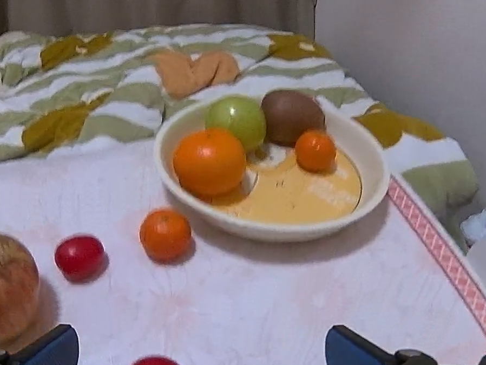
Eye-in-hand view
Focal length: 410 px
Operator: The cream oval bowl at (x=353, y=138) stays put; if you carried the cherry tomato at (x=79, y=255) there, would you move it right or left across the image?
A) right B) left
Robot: A) right
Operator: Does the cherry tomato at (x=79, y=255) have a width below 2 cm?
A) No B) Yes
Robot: A) No
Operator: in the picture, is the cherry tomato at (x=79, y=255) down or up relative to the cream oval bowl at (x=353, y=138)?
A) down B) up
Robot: A) down
